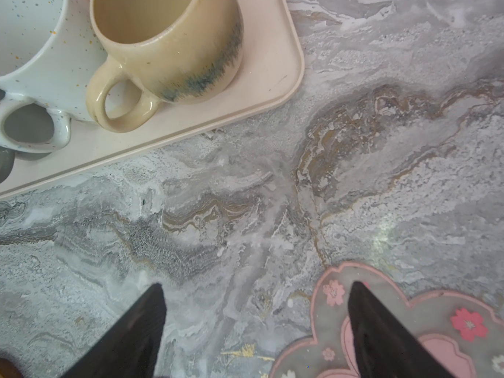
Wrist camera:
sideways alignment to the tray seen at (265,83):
0.5 inches right
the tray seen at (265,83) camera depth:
8.7 inches
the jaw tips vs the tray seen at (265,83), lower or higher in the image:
lower
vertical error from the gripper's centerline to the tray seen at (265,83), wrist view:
1.7 inches up
